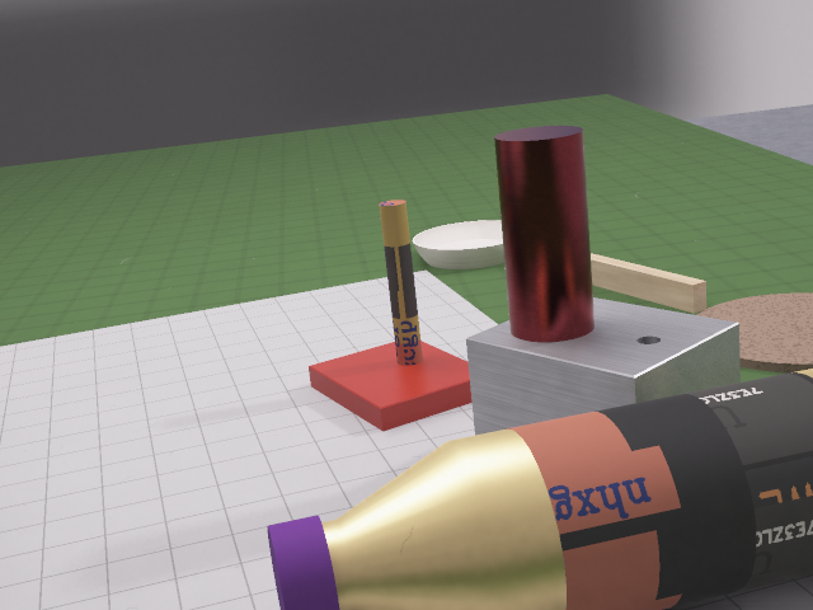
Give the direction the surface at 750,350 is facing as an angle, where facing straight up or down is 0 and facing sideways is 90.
0°
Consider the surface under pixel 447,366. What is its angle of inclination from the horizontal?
0°
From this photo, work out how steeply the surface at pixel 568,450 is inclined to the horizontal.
21°
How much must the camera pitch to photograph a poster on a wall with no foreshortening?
17°
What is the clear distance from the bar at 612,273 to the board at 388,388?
5.1 in
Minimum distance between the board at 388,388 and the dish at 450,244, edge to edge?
5.7 in
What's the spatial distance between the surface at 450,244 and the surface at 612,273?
5.8 in
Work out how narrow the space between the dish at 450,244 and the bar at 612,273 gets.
1.0 in
